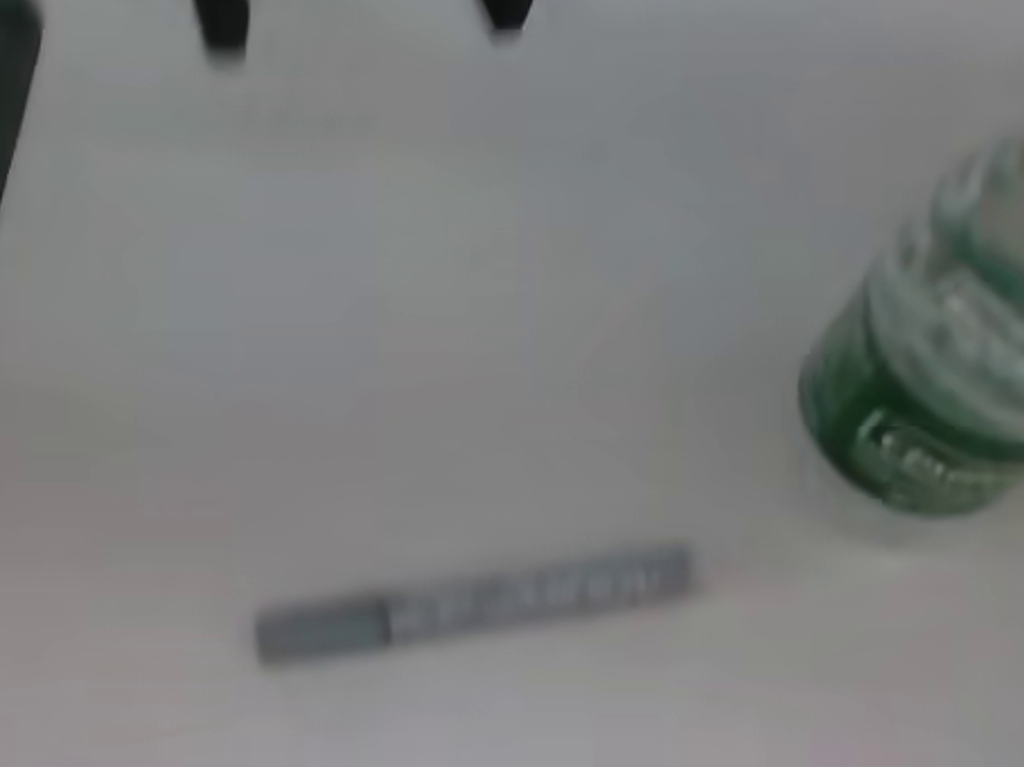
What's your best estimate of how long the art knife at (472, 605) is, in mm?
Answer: End to end, the art knife at (472, 605) spans about 115 millimeters.
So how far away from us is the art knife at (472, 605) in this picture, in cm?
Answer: The range from the camera to the art knife at (472, 605) is 35.2 centimeters.
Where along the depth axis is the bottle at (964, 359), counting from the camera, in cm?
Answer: From where the picture was taken, the bottle at (964, 359) is about 28.8 centimeters away.
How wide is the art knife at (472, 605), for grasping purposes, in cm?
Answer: The span of the art knife at (472, 605) from edge to edge is 1.4 centimeters.
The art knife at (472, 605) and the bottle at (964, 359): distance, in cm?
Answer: The direct distance between the art knife at (472, 605) and the bottle at (964, 359) works out to 13.6 centimeters.
